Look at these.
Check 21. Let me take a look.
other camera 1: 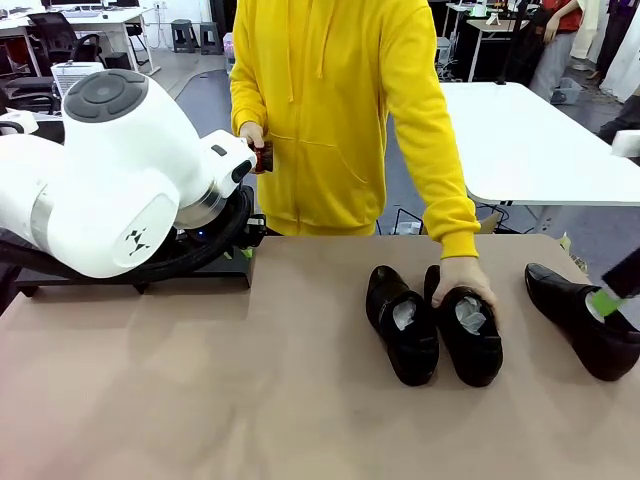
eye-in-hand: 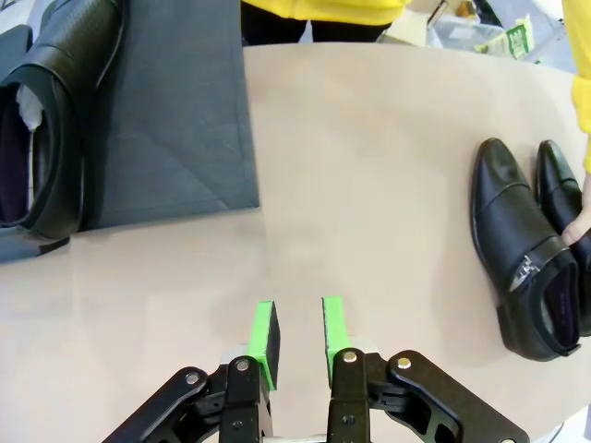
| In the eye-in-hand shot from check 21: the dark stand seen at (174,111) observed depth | 0.26 metres |
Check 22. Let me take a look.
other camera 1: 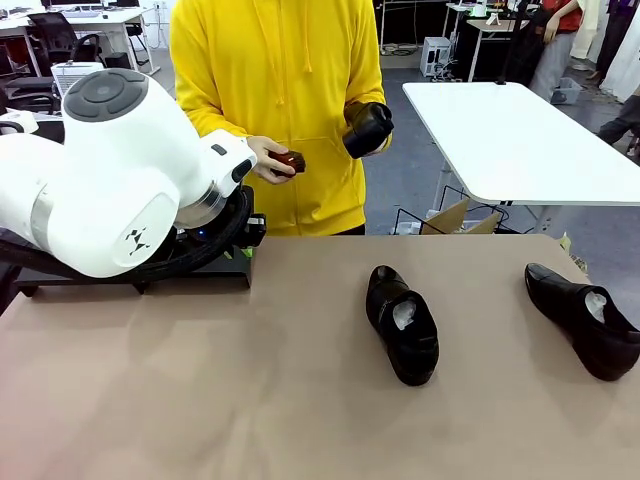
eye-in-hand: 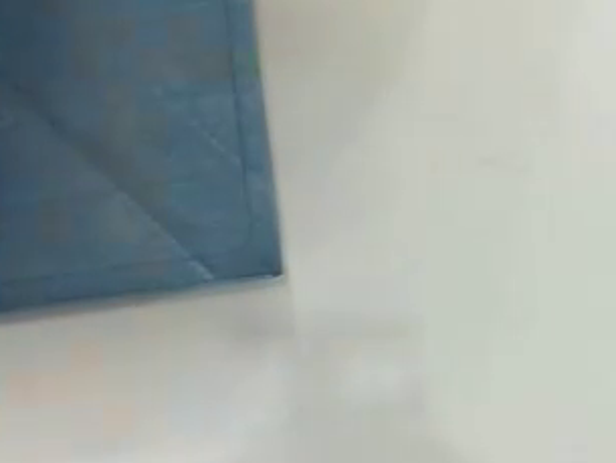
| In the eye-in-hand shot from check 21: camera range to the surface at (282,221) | 0.34 metres |
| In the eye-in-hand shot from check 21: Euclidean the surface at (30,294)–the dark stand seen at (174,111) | 0.28 metres |
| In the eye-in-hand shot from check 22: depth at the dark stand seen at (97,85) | 0.28 metres |
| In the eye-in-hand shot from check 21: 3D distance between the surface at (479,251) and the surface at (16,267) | 0.56 metres |
